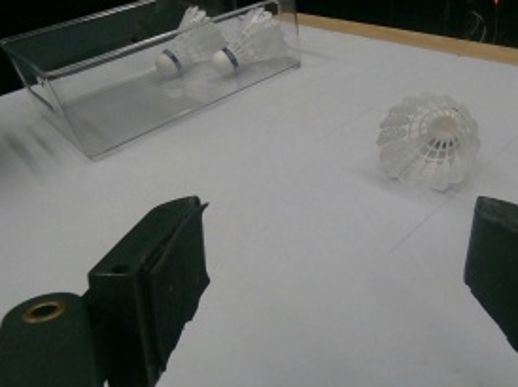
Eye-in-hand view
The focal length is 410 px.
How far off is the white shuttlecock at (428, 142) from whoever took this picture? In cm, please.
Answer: Approximately 26.0 centimeters
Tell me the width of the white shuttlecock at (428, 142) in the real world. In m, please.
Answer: Approximately 0.061 meters
